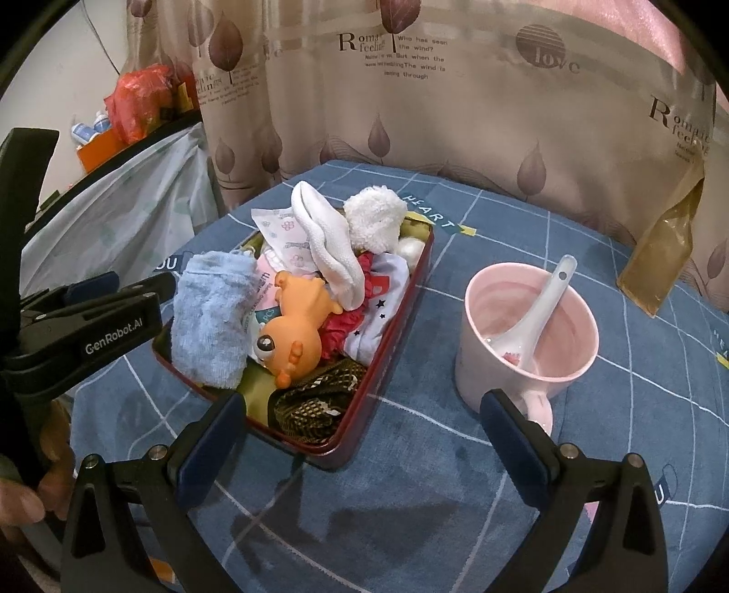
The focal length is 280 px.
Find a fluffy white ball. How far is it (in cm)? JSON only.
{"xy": [376, 219], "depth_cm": 23.9}
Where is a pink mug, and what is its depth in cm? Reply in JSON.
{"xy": [486, 372], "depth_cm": 14.4}
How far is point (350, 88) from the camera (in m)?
0.416
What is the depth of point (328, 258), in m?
0.182
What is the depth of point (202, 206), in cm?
65.3
